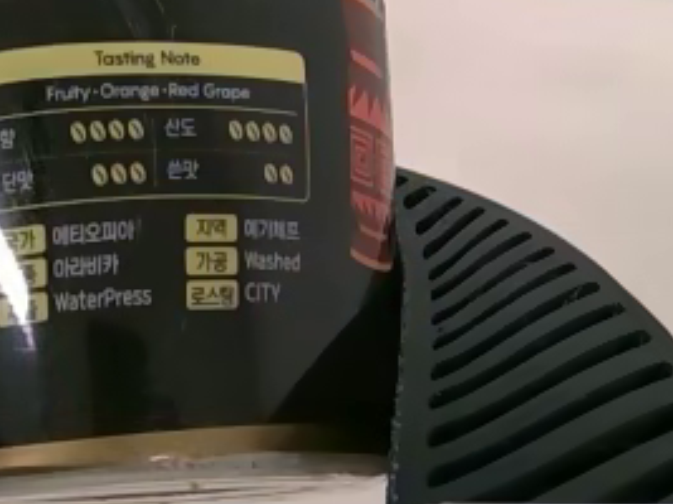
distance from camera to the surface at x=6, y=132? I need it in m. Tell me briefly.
About 0.090 m from the camera.

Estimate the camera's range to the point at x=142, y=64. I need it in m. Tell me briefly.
0.093 m or so.

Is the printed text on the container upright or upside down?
Upright

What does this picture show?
A close-up of a dark container with a coffee tasting label in Korean and English, next to a dark, slotted gripper finger against a pale background.

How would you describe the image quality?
The image is slightly soft and grainy, with a bright glare on the left side.

